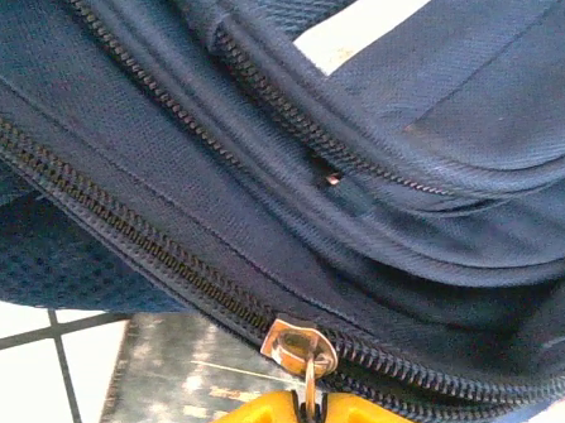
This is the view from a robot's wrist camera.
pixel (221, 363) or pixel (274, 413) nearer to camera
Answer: Pixel (274, 413)
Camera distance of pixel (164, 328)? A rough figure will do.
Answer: Around 16 cm
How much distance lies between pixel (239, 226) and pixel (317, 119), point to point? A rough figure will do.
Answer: Around 3 cm
